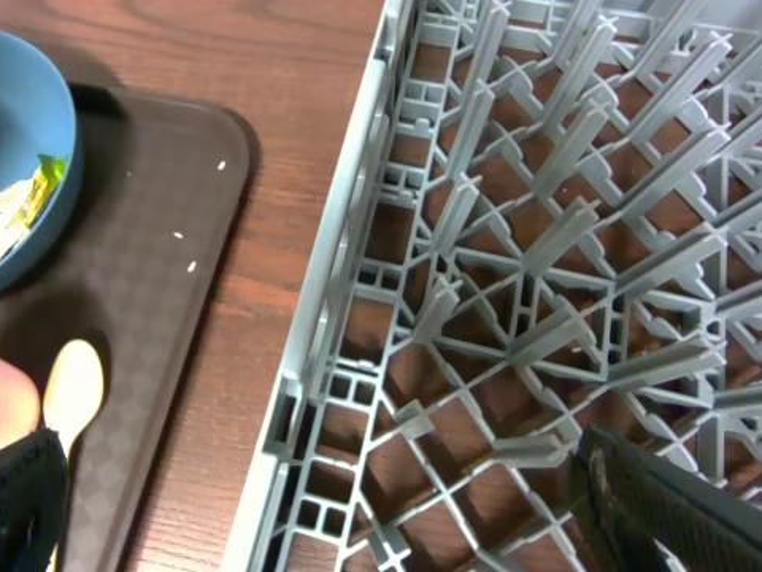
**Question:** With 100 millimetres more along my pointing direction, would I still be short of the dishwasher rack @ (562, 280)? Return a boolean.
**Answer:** True

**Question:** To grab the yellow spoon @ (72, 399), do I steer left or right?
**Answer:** Left

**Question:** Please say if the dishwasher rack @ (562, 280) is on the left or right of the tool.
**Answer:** Right

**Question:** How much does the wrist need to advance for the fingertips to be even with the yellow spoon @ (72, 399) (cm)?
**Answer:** 16.7 centimetres

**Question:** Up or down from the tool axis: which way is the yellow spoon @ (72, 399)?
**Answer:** Down

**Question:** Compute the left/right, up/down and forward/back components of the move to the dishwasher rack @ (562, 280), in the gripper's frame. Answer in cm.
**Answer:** Right: 14.5 centimetres; down: 5.0 centimetres; forward: 19.9 centimetres

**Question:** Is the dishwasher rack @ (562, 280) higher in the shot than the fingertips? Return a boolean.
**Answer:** True

